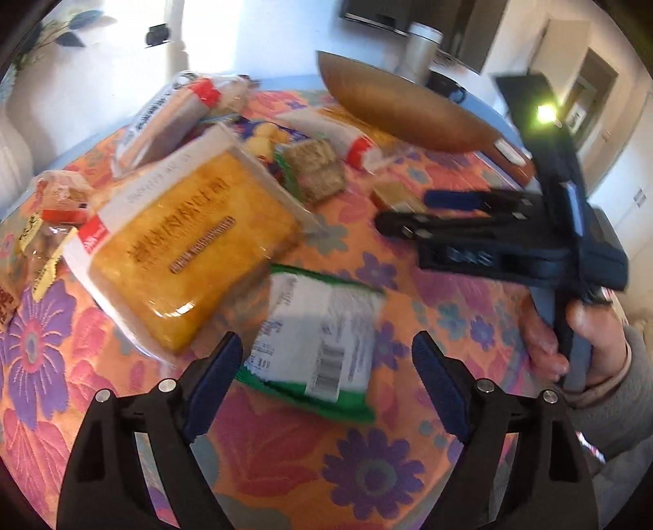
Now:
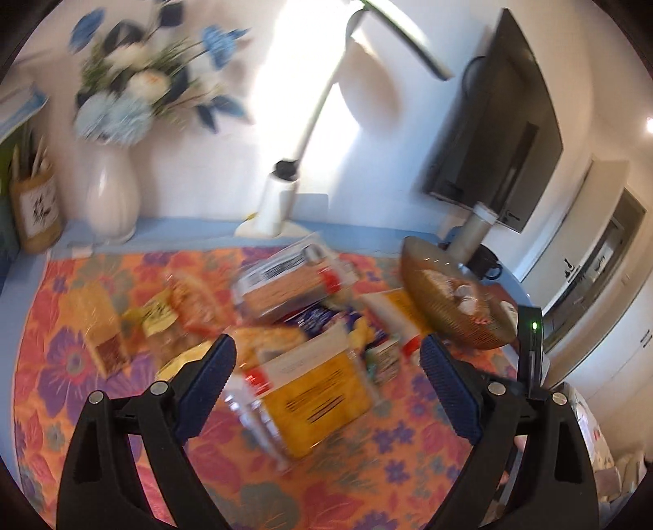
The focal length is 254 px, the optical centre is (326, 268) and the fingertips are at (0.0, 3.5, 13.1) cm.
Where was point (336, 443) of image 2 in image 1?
[255, 309]
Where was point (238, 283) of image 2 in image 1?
[116, 152]
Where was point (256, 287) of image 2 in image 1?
[131, 143]
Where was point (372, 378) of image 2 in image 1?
[291, 189]
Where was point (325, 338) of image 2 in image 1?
[195, 143]
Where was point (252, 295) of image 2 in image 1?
[127, 152]
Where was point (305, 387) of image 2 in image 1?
[161, 216]
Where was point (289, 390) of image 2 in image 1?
[136, 229]
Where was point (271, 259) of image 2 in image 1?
[144, 109]
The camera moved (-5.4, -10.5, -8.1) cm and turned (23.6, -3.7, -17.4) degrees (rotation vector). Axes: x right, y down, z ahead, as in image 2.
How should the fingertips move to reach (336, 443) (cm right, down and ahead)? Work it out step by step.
In image 1: (255, 309)
Lens distortion: noticeable, but triangulation still works here
With the camera's turn undone = (255, 309) rotated by (-23.6, 3.7, 17.4) degrees = (236, 402)
Shift in x = 236 - 336 = -100 px
Pixels from centre = 236 - 326 = -90 px
Depth = (focal length · move right - pixels from centre · move ahead) / shift = (254 · (-5.4) - (-90) · (-8.1)) / (-100) = (-1371.6 - 729) / (-100) = -2100.6 / (-100) = 21.0 cm
Right of the camera ≈ 1.0 cm
Down from the camera ≈ 17.6 cm
Offset = (right, down, depth) - fingertips = (1.0, 17.6, 21.0) - (0.0, 3.5, 13.1) = (1.0, 14.1, 7.9) cm
Would closing now pinch that exact spot? no
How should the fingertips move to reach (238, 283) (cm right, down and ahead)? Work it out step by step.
In image 1: (116, 152)
Lens distortion: too large to triangulate
Depth by eye ≈ 30.1 cm
Right of the camera ≈ -10.9 cm
Down from the camera ≈ 1.8 cm
Offset = (right, down, depth) - fingertips = (-10.9, 1.8, 30.1) - (0.0, 3.5, 13.1) = (-10.9, -1.7, 17.0) cm
Would closing now pinch that exact spot? no
